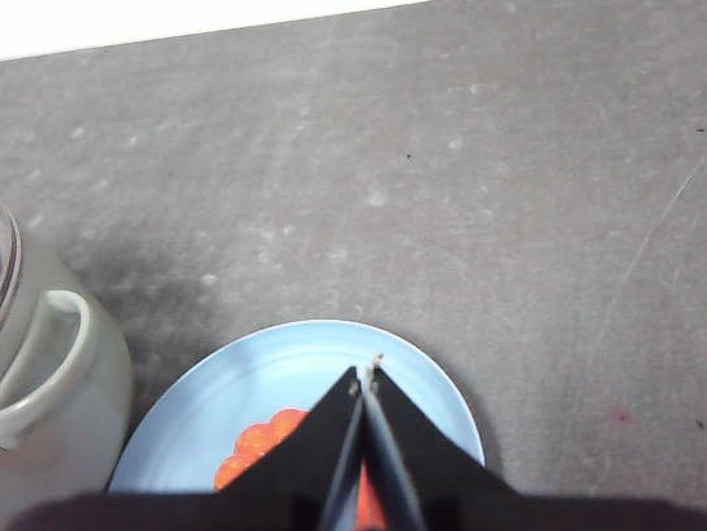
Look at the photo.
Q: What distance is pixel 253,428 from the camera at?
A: Roughly 28.7cm.
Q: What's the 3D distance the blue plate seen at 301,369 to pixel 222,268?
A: The distance is about 12.6cm.
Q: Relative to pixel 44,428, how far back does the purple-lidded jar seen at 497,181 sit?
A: The camera can't see the purple-lidded jar from here.
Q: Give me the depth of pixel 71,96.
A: The depth is 70.2cm.
